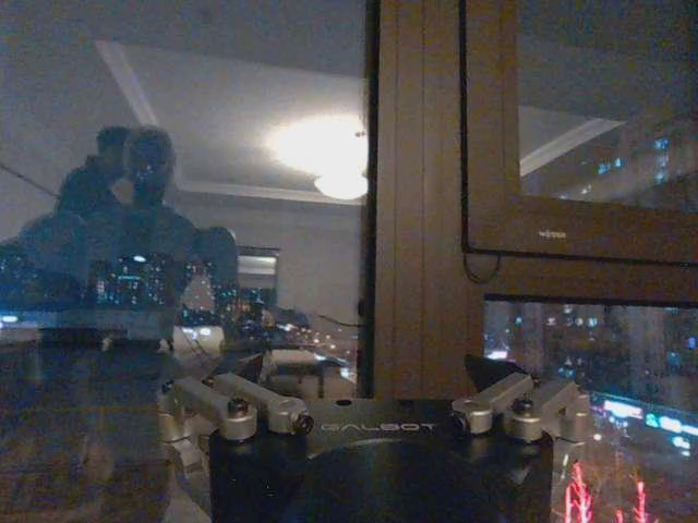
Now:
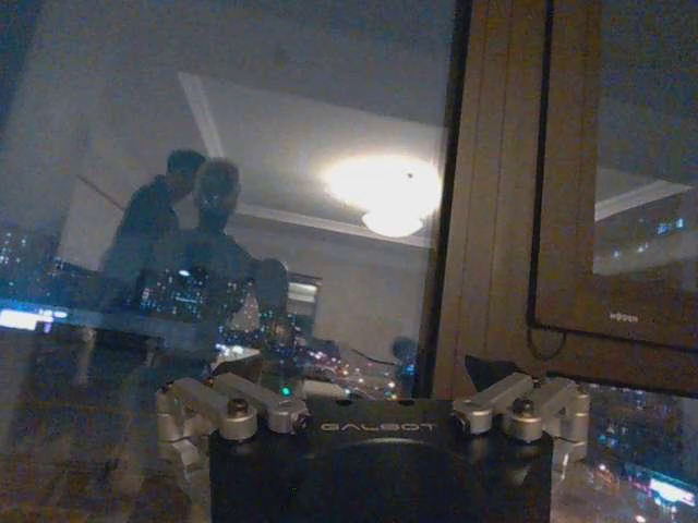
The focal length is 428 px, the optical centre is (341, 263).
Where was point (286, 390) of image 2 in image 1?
hidden
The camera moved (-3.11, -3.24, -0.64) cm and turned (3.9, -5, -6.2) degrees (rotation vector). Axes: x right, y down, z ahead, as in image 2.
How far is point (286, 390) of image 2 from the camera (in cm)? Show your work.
In image 1: hidden, so can't triangulate
Depth ≈ 47.0 cm
